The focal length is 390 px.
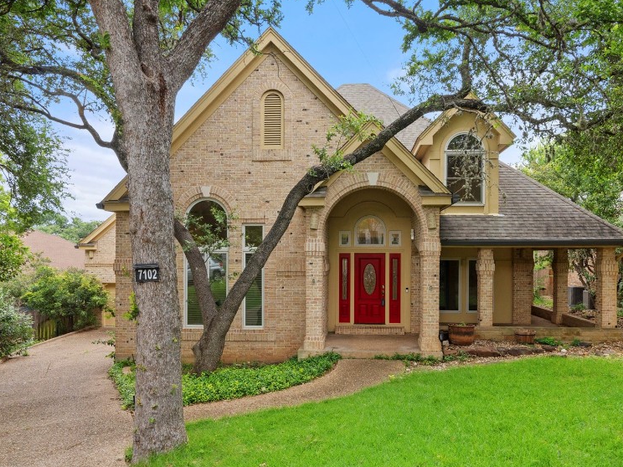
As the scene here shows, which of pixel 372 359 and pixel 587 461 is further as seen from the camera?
pixel 372 359

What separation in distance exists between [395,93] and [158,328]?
6.97 m

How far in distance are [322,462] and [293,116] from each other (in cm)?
888

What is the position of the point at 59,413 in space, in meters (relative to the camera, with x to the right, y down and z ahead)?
(-4.63, 3.36, 7.49)

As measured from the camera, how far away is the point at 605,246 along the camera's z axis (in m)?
10.6

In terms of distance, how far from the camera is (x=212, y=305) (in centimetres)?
947

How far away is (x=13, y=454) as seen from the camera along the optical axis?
570cm

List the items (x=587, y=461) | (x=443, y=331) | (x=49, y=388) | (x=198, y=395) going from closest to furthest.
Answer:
(x=587, y=461)
(x=198, y=395)
(x=49, y=388)
(x=443, y=331)

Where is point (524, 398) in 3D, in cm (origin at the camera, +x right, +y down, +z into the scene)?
(349, 271, 599)

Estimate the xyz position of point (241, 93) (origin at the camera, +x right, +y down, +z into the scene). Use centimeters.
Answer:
(-187, -384, 1129)

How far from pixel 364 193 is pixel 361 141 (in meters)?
2.50

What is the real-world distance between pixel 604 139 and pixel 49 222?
15.1m

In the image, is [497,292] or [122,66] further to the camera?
[497,292]

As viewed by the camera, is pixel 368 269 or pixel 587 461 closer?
pixel 587 461

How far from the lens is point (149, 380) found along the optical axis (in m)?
5.18

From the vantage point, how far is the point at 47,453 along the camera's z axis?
18.6 feet

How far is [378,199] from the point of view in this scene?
12.1m

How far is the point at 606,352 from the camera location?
9.49m

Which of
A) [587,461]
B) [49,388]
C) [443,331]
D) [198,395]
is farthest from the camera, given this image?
[443,331]

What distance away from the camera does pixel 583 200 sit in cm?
1734

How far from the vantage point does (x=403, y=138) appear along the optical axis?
1421cm

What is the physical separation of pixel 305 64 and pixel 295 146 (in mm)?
2202

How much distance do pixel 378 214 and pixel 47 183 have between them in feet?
31.7
